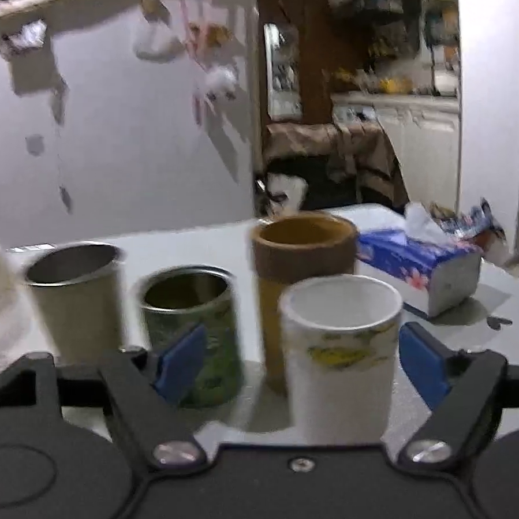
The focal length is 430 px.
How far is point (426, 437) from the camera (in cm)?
6.2
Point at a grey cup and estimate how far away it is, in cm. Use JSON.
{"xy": [93, 300], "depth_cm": 25.9}
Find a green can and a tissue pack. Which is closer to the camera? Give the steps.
Green can: pixel (176, 297), depth ≈ 31.1 cm
Tissue pack: pixel (433, 276), depth ≈ 36.7 cm
Depths: 31.1 < 36.7
Closer: green can
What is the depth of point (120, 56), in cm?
106.2
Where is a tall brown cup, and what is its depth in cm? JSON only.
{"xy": [288, 253], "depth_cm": 25.1}
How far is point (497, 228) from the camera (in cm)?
170.2
